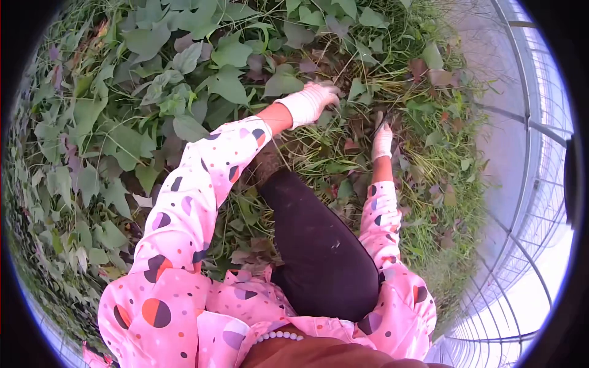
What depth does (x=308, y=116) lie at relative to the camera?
1.191ft

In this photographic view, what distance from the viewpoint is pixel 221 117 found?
36.8cm

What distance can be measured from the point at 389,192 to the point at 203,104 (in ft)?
1.48

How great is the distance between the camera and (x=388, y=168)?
45.8cm

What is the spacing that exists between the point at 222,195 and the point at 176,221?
113 mm

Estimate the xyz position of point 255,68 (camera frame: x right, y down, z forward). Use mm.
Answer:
(-72, -237, 336)

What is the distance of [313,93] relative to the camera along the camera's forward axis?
34.8 cm

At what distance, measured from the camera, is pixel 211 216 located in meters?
0.26

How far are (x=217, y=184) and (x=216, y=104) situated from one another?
17.2 centimetres

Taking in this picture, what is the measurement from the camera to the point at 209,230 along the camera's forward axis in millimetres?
258

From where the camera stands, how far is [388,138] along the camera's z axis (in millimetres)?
460

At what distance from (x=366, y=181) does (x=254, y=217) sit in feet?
1.06

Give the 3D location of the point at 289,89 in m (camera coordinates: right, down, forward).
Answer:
(-0.003, -0.188, 0.353)

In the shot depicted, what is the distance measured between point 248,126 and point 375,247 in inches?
12.24

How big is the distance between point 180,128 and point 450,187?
0.78m

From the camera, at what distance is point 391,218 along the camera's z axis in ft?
1.30

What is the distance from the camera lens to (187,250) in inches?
7.86

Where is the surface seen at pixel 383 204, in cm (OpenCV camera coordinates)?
(22.3, 5.4, 41.4)
